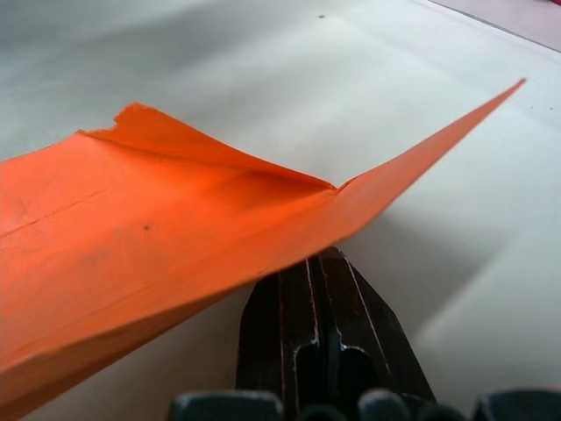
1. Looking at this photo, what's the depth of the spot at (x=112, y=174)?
Somewhere near 4.9 inches.
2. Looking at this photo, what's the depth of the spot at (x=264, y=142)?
Somewhere near 5.3 inches.
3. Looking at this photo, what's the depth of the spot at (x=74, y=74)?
Somewhere near 6.8 inches.
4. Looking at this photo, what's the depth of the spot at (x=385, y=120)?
Somewhere near 5.3 inches.
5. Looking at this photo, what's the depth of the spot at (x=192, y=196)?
Somewhere near 4.6 inches.
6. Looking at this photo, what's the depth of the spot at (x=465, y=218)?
Somewhere near 4.1 inches.
